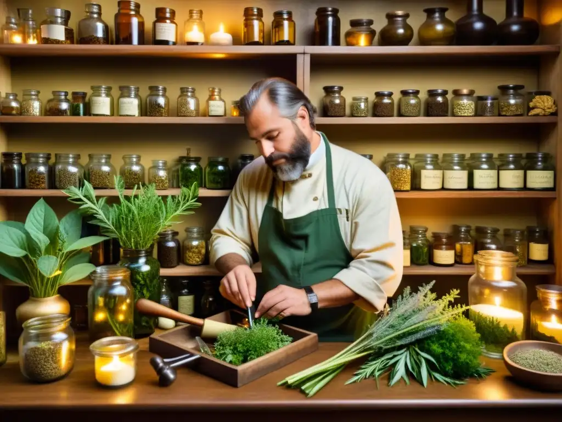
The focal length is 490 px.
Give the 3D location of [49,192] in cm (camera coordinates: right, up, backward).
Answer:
(-103, 8, -220)

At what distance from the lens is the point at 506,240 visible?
2410 millimetres

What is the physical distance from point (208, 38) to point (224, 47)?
33 cm

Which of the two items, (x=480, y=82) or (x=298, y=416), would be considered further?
(x=480, y=82)

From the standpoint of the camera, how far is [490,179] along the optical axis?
229cm

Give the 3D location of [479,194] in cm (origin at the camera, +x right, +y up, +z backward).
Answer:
(91, 7, -226)

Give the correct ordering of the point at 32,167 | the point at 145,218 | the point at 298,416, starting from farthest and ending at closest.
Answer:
1. the point at 32,167
2. the point at 145,218
3. the point at 298,416

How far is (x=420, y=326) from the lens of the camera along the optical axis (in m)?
1.21

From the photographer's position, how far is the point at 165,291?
198cm

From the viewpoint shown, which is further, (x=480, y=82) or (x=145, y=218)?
(x=480, y=82)

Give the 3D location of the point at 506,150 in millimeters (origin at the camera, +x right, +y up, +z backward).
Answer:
(1142, 307, -2496)

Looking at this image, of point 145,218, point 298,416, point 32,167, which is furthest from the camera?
point 32,167

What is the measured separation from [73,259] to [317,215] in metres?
0.85

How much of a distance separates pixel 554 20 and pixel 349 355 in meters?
1.94

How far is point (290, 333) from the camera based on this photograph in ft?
4.59

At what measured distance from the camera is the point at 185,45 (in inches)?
86.3

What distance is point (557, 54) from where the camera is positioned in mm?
2223

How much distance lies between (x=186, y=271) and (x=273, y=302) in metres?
0.92

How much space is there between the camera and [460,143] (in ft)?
8.22

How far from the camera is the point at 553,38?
7.47 feet

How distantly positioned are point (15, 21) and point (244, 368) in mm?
1991

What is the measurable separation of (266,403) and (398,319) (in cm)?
40
